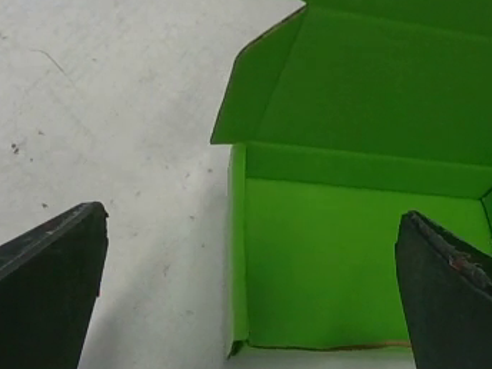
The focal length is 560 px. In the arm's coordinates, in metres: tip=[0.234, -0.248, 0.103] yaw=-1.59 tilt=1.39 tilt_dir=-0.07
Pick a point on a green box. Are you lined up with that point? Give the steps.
Green box: pixel (421, 85)
Where the gripper would land if lowered vertically: (199, 302)
Gap right in the picture ≈ 0.058 m
Gap up in the picture ≈ 0.056 m
Picture right, in the arm's axes = (cos(yaw), sin(yaw)) = (cos(-1.59), sin(-1.59)) = (-0.019, -1.000)
Picture up, in the arm's axes = (-sin(yaw), cos(yaw)) = (1.000, -0.019)
Move = gap right · picture right + gap up · picture up = 0.058 · (-0.019, -1.000) + 0.056 · (1.000, -0.019) = (0.055, -0.059) m
New position = tip + move = (0.234, -0.248) + (0.055, -0.059) = (0.289, -0.307) m
Distance to move = √(0.055² + (-0.059)²) = 0.081 m
Lined up (within 0.02 m)? 0.081 ≥ 0.02, so no
